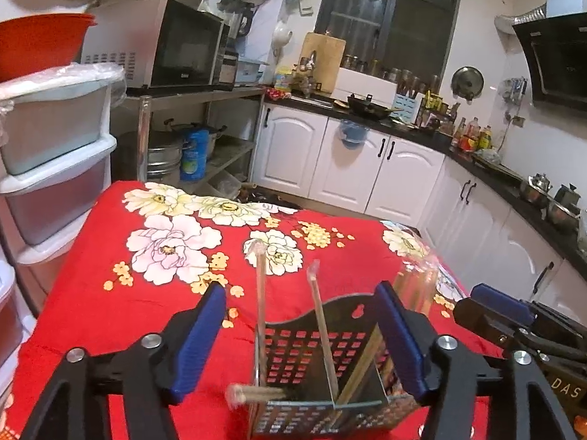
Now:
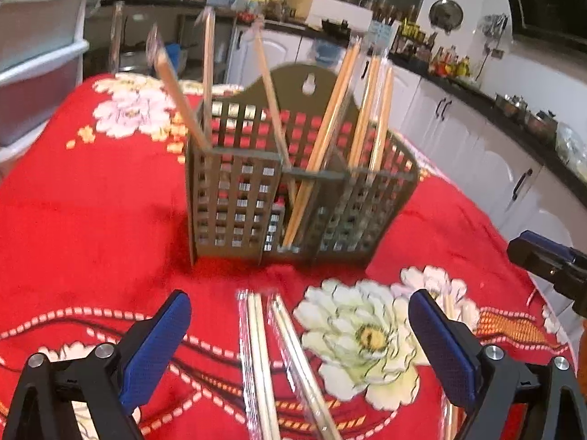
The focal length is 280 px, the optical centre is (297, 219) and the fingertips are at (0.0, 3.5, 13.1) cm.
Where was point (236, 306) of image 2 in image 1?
out of view
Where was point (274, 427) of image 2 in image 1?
out of view
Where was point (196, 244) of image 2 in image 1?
[254, 431]
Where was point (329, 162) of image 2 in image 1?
[369, 379]
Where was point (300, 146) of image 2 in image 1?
[344, 351]
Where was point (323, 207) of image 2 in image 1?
[361, 414]
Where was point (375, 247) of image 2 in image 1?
[400, 420]
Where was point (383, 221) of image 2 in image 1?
[409, 409]
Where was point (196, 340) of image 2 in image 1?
out of view
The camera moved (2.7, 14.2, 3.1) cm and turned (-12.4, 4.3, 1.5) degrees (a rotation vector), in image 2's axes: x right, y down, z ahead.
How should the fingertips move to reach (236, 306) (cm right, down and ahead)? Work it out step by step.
In image 1: out of view, so can't triangulate
Depth ≈ 20.4 cm
Right of the camera ≈ -4.7 cm
Down from the camera ≈ 6.7 cm
Offset = (right, down, depth) - fingertips = (-4.7, 6.7, 20.4) - (0.0, 3.5, 13.1) = (-4.7, 3.2, 7.3) cm
Is that point where the fingertips would close? no
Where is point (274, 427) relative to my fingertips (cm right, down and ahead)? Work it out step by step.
In image 1: out of view, so can't triangulate
Depth ≈ 13.9 cm
Right of the camera ≈ -1.4 cm
Down from the camera ≈ 13.1 cm
Offset = (right, down, depth) - fingertips = (-1.4, 13.1, 13.9) - (0.0, 3.5, 13.1) = (-1.4, 9.6, 0.8) cm
Is that point where the fingertips would close? no
